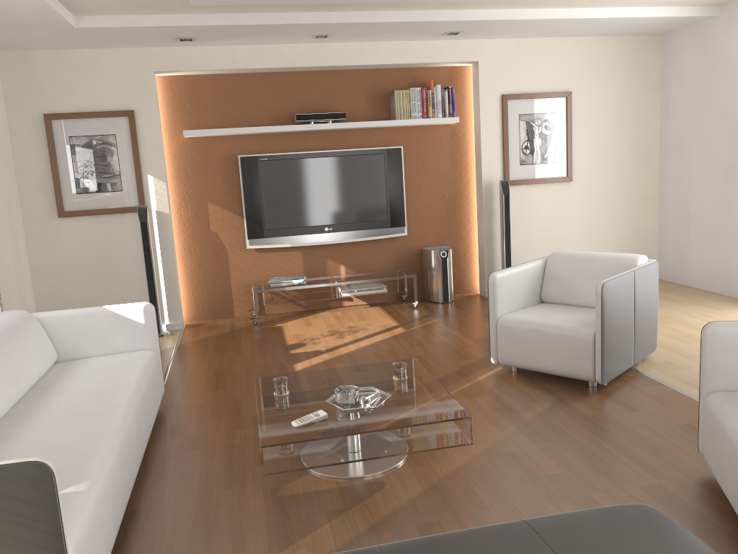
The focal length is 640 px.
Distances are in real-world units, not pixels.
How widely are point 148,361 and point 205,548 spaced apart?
4.77 feet

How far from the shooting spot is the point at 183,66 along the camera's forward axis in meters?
5.62

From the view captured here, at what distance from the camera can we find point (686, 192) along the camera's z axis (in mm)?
6337

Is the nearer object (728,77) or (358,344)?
(358,344)

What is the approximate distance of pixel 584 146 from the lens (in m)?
6.49

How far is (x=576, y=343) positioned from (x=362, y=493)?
167 cm

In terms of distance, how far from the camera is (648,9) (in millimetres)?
5556

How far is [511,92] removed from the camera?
6250 millimetres

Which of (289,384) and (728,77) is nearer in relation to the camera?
(289,384)

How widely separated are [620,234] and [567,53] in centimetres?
193

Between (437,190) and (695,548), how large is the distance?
510 centimetres

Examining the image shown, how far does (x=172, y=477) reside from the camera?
9.85 feet

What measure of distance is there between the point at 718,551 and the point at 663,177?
5.22 m

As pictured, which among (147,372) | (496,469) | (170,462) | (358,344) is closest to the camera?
(496,469)

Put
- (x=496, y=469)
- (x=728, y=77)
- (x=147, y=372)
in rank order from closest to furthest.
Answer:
(x=496, y=469), (x=147, y=372), (x=728, y=77)

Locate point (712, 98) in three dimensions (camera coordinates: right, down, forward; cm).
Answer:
(316, -164, 588)

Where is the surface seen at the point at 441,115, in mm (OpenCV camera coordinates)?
(704, -1567, 6216)

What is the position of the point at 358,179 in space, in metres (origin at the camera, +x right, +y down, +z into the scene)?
(-0.10, -0.95, 6.24)

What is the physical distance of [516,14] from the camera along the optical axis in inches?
210

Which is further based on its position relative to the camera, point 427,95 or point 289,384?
point 427,95

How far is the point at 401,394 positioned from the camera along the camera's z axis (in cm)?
305

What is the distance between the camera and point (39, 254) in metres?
5.62

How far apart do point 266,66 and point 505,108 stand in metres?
2.32
